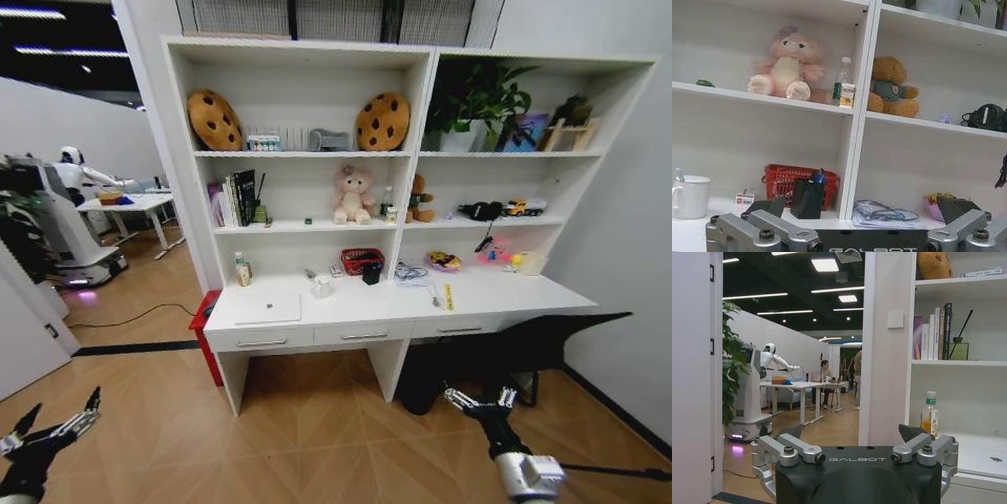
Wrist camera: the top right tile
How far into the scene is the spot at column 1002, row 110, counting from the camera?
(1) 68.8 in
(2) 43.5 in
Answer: 2
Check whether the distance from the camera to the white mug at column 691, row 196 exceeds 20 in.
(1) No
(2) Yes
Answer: 2
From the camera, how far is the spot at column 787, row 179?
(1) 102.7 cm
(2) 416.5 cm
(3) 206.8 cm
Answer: 1
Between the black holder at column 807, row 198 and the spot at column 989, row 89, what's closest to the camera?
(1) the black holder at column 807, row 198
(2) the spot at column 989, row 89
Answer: 1
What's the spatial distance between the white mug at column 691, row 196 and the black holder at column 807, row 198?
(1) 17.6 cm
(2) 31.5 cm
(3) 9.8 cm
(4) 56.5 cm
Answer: 2
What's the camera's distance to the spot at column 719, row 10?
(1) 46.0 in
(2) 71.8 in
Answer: 1
